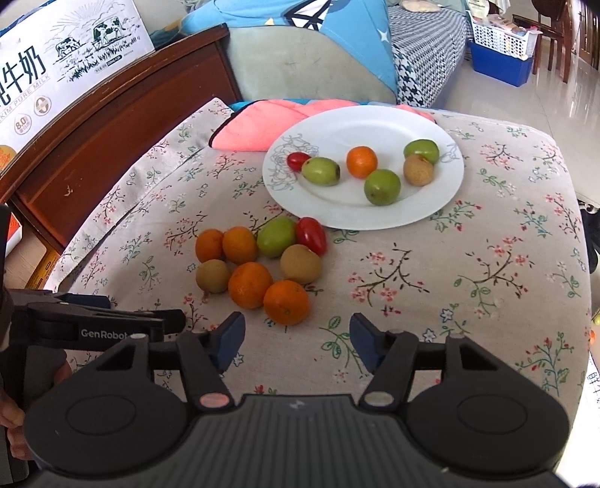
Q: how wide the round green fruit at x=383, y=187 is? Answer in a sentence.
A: A grasp on the round green fruit at x=383, y=187 requires a jaw opening of about 3.1 centimetres.
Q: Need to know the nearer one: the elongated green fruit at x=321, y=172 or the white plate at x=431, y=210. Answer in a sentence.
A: Comparing the elongated green fruit at x=321, y=172 with the white plate at x=431, y=210, the nearer to the camera is the white plate.
